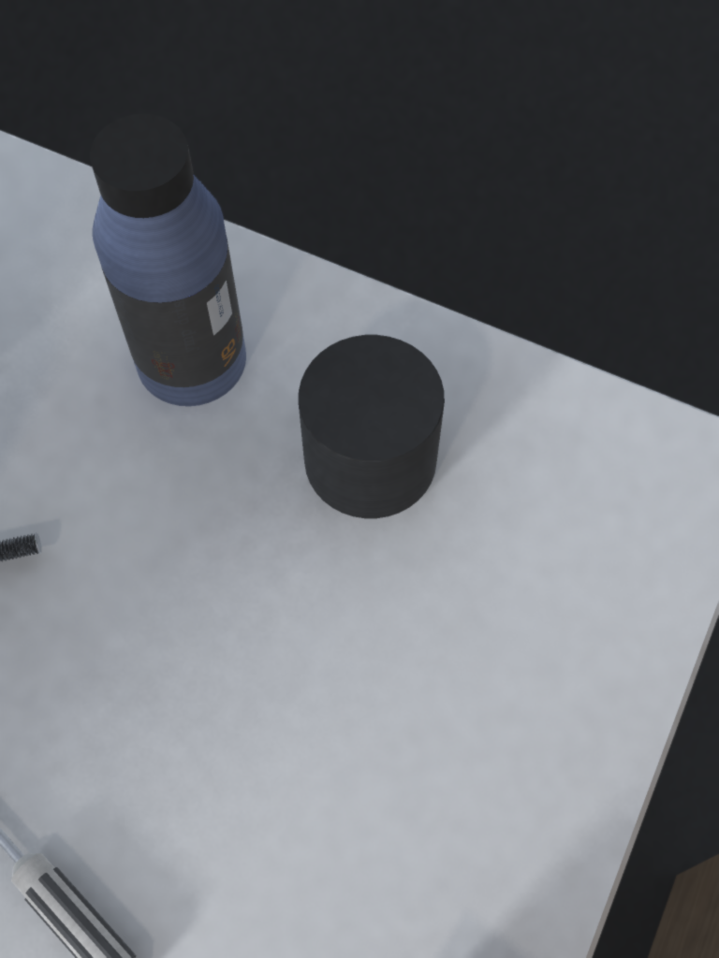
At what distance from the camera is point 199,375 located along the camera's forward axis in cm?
44.1

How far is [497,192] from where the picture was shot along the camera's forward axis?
1546 millimetres

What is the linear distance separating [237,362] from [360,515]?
0.255 feet

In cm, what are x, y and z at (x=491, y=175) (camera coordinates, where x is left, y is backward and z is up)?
(-17.4, -155.8, 40.2)

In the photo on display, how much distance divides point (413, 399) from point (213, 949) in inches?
7.52

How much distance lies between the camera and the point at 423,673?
414 millimetres

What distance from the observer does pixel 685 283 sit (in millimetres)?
1484

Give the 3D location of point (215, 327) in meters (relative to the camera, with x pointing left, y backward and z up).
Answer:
(0.051, -0.421, 0.054)

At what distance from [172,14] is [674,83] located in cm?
71.4

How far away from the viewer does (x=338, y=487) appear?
16.57 inches

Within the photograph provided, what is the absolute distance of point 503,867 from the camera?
0.386 m

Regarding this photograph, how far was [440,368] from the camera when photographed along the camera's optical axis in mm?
467

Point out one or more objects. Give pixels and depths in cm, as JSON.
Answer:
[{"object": "bottle", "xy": [166, 262], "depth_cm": 37.9}]

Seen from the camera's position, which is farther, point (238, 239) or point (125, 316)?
point (238, 239)

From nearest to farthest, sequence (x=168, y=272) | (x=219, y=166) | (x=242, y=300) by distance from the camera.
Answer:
1. (x=168, y=272)
2. (x=242, y=300)
3. (x=219, y=166)

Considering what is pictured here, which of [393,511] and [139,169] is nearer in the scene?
[139,169]

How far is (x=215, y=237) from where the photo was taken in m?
0.388

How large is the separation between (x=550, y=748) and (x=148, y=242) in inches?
8.47
